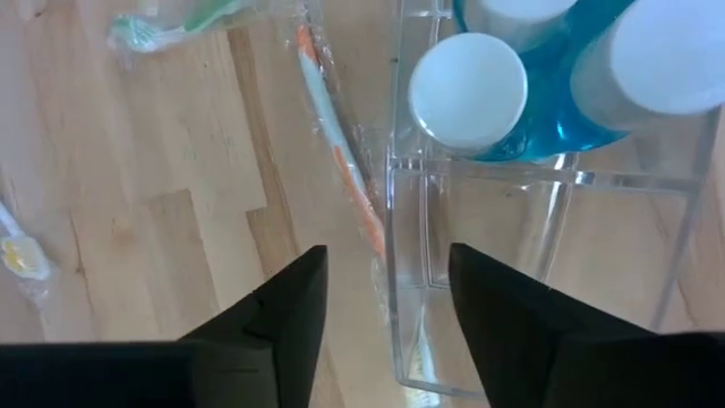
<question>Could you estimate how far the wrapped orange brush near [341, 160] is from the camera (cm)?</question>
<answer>17.8 centimeters</answer>
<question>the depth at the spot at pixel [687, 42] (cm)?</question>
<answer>6.2 centimeters</answer>
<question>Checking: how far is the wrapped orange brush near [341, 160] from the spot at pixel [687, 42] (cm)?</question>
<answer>13.3 centimeters</answer>
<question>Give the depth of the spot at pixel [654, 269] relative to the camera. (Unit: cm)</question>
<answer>14.9 centimeters</answer>
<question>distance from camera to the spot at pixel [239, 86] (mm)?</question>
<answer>189 millimeters</answer>
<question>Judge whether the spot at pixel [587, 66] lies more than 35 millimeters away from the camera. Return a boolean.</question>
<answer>true</answer>
